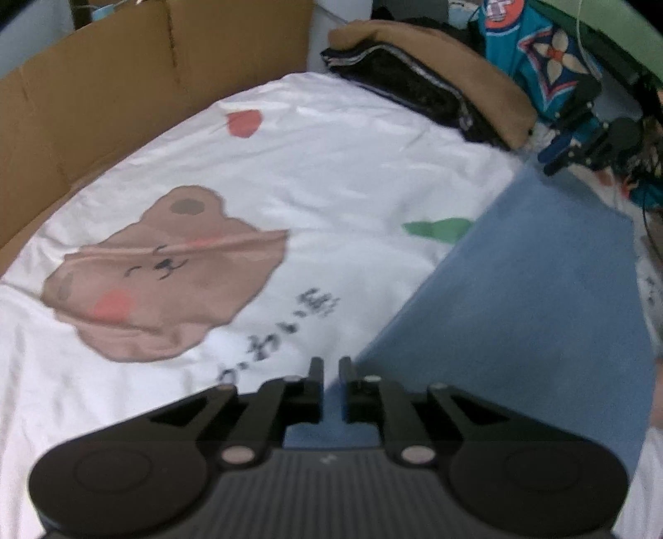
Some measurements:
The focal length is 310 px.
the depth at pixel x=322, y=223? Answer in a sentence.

Pixel x=322, y=223 lies at roughly 26.0 cm from the camera.

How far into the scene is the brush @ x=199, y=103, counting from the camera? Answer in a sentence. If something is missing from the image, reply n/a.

n/a

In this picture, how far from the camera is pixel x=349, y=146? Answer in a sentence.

The estimated depth of pixel x=349, y=146 from the camera is 33.1 cm.

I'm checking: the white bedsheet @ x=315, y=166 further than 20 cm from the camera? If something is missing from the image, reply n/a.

Yes

